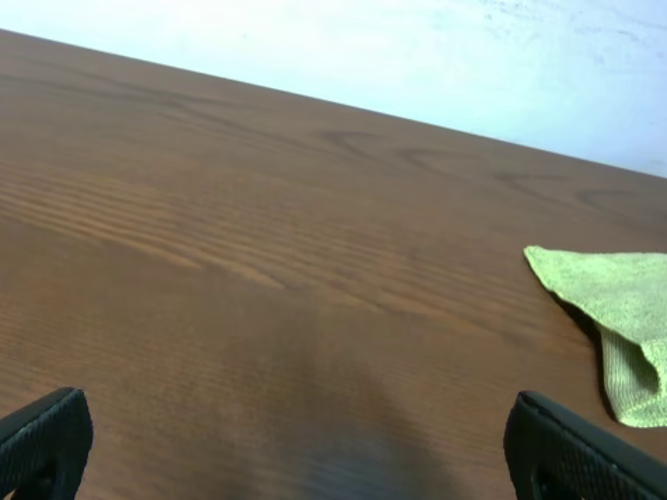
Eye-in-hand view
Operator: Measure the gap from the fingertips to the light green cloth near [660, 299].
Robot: Distance is 42.9 centimetres.
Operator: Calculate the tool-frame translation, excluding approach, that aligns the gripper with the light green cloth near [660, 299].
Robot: You'd move 31.5 centimetres right and 13.3 centimetres down.
